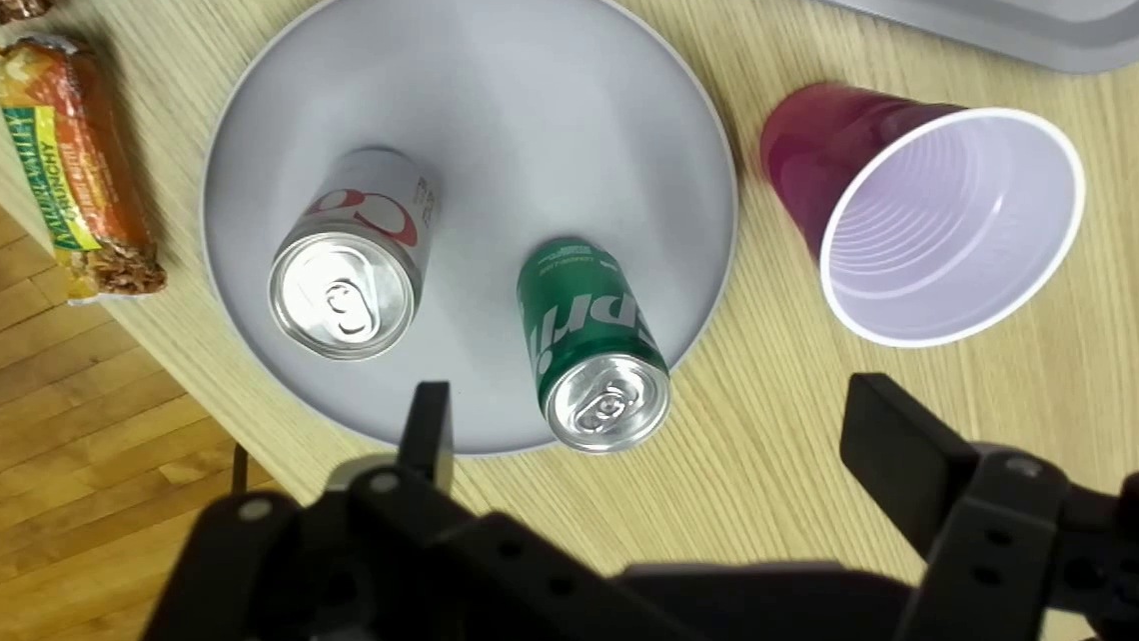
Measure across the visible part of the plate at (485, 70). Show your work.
Actual size ≈ 26.3 cm
Edges: (201, 213), (735, 213)
Apparent size = 735 - 201 = 534 px
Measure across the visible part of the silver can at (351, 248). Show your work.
Actual size ≈ 5.2 cm
Edges: (302, 216), (420, 295)
Apparent size = √((420 - 302)² + (295 - 216)²) = 142 px
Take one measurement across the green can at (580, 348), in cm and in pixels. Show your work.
Actual size ≈ 5.3 cm
Edges: (532, 371), (643, 319)
Apparent size = √((643 - 532)² + (371 - 319)²) = 123 px
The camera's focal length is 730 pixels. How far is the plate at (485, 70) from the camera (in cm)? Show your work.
Depth = focal length × actual size / apparent size = 730 × 26.3 / 534 = 36.0 cm
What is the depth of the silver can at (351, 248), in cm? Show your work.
Depth = focal length × actual size / apparent size = 730 × 5.2 / 142 = 26.7 cm
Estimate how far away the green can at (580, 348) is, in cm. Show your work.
Depth = focal length × actual size / apparent size = 730 × 5.3 / 123 = 31.5 cm
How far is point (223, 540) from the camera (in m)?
0.102
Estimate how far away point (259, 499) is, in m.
0.110
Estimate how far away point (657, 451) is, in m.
0.456
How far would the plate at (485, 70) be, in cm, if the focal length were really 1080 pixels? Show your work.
Depth = focal length × actual size / apparent size = 1080 × 26.3 / 534 = 53.2 cm
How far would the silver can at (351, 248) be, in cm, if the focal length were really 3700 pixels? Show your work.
Depth = focal length × actual size / apparent size = 3700 × 5.2 / 142 = 135.5 cm
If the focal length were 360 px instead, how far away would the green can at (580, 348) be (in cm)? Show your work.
Depth = focal length × actual size / apparent size = 360 × 5.3 / 123 = 15.5 cm
